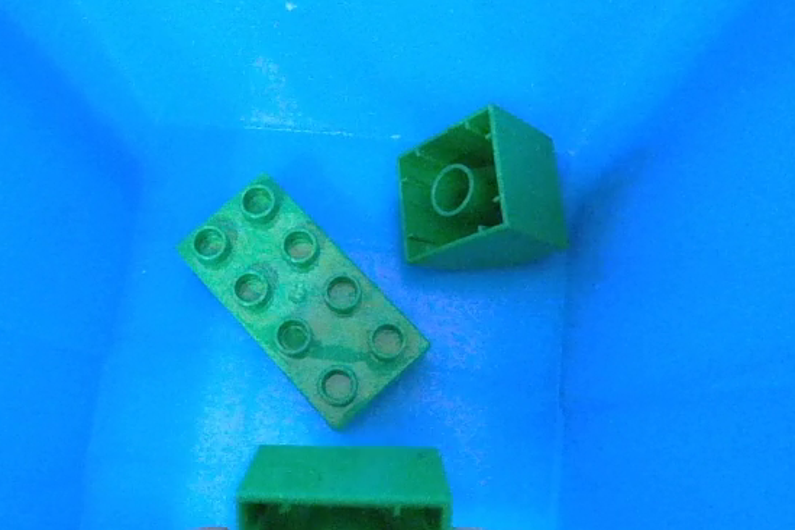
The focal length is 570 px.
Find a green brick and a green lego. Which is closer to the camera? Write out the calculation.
Green brick: at (323, 320), depth ~ 14.0 cm
Green lego: at (342, 526), depth ~ 8.8 cm
Comparison: 8.8 < 14.0
Answer: green lego
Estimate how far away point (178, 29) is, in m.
0.136
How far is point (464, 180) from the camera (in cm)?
14.5
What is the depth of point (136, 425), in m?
0.159
